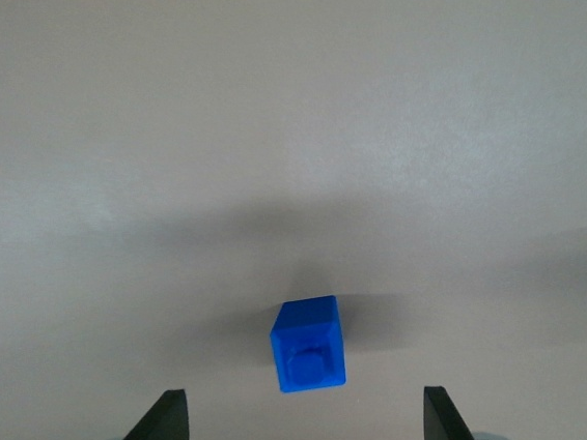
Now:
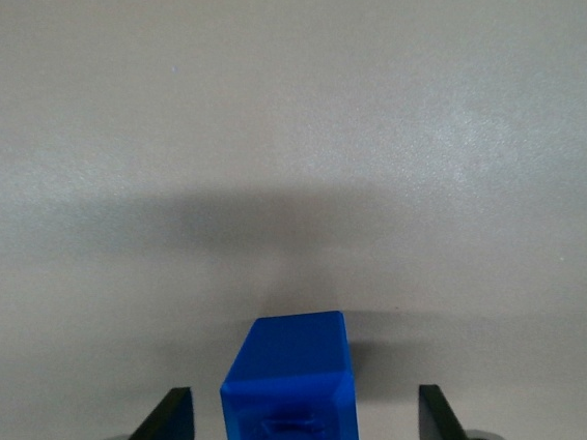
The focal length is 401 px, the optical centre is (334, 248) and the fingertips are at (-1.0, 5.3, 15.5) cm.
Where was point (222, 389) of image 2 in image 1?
[270, 332]
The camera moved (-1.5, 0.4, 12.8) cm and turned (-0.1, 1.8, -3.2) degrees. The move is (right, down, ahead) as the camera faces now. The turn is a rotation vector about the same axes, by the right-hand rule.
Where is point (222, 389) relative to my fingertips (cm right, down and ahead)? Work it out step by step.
Match in image 1: (270, 332)
Lens distortion: small
Corrected for the turn = (270, 332) rotated by (0.1, -1.8, 3.2) degrees = (252, 328)
Shift in y = 328 − 389 = -61 px
Pixels from centre = 328 − 248 = 80 px
Depth = (focal length × move down − pixels from centre × move ahead) / shift = (401 × 0.4 − 80 × 12.8) / (-61) = (160.4 − 1024) / (-61) = -863.6 / (-61) = 14.2 cm
Right of the camera = (x − centre x) × depth / focal length = (222 − 334) × 14.2 / 401 = -4.0 cm
Down from the camera = (y − centre y) × depth / focal length = (389 − 248) × 14.2 / 401 = 5.0 cm
From the fingertips = (right, down, depth) − fingertips = (-4.0, 5.0, 14.2) − (-1.0, 5.3, 15.5) = (-3.0, -0.3, -1.3) cm
Would the fingertips close on that exact spot? maybe
